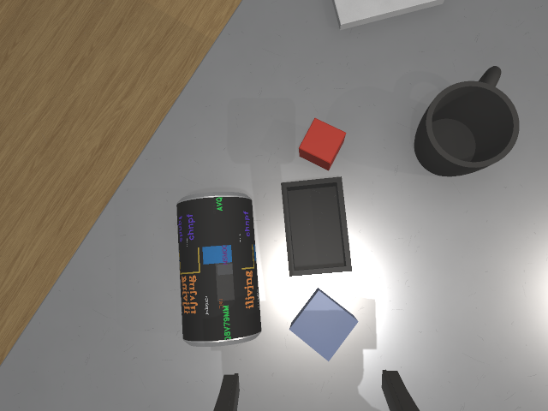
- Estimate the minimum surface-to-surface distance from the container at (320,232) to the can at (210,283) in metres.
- approx. 0.027 metres
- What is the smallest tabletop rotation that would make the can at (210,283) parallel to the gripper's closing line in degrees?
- approx. 87°
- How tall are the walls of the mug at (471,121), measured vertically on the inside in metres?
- approx. 0.061 metres
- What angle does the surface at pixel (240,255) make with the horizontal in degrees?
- approx. 46°
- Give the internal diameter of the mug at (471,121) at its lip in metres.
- approx. 0.062 metres
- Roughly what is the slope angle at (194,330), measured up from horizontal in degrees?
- approx. 29°
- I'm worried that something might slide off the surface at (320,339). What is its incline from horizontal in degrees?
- approx. 0°
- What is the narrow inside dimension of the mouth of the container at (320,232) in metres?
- approx. 0.045 metres
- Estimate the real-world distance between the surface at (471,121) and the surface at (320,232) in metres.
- approx. 0.170 metres
